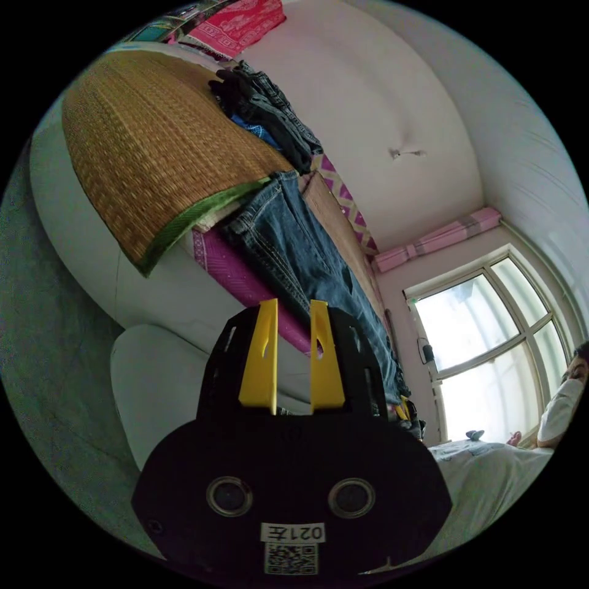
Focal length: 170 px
Between the surface at [443, 306] and the surface at [173, 224], the distance is 231.1cm.
The camera is separated from the surface at [397, 394] by 68.9cm.
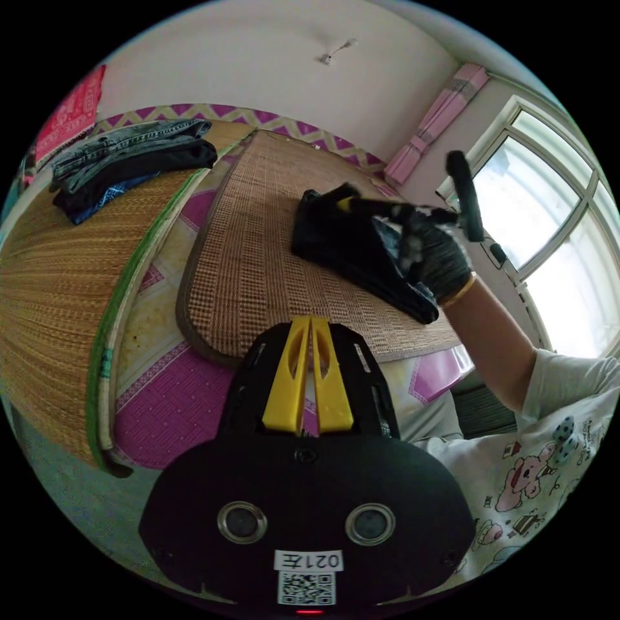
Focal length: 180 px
Between the surface at [237, 265] and the surface at [222, 323], the distance is 9.6cm.
The camera is separated from the surface at [334, 292] by 30.6cm.
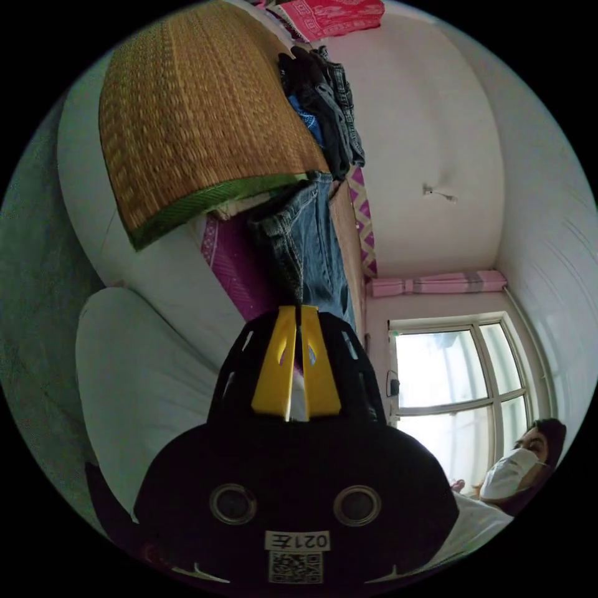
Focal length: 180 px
Between the surface at [429, 227] and the surface at [405, 260], the distance is 56.3cm.
The camera is separated from the surface at [458, 333] by 169.8cm.
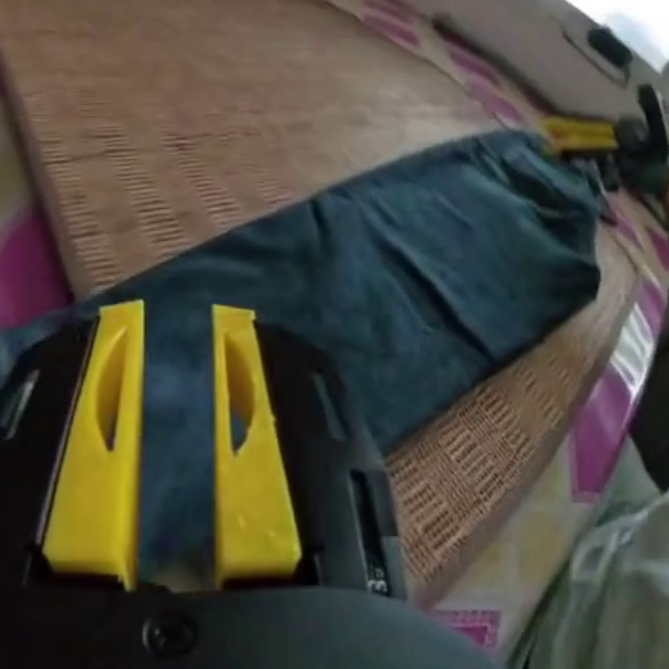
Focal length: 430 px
Between the surface at [478, 63] and the surface at [414, 168], the distance is 103.8cm.
The camera is separated from the surface at [45, 542] by 5.4cm.
